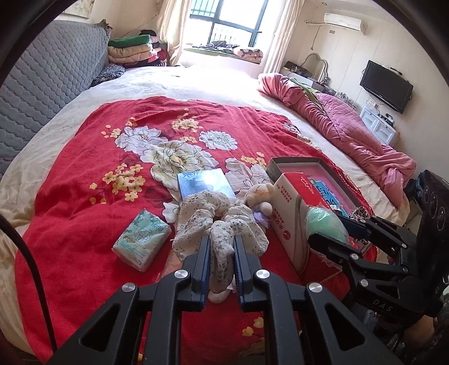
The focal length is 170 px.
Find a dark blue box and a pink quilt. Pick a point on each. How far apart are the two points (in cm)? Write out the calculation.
Dark blue box: at (205, 182), depth ≈ 25.3 cm
Pink quilt: at (336, 123), depth ≈ 76.7 cm
Gap in the image plane ≈ 78.8 cm
Depth gap = 76.7 - 25.3 = 51.4 cm
Distance = √(gap in the image plane² + depth gap²) = √(78.8² + 51.4²) = 94.1 cm
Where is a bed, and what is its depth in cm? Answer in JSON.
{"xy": [213, 81], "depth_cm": 101.5}
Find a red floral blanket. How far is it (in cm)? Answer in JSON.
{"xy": [84, 174], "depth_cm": 26.2}
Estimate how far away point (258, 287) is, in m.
0.07
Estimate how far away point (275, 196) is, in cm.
27.8
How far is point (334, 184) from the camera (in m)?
0.45
